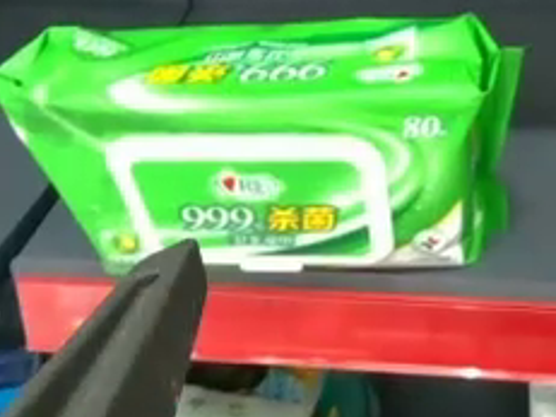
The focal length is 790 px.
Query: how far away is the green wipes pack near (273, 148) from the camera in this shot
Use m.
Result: 0.323
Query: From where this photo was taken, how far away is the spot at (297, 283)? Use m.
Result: 0.371
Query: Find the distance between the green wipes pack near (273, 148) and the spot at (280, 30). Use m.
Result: 0.069
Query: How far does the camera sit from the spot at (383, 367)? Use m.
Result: 0.369
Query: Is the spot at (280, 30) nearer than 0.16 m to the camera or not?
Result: No.
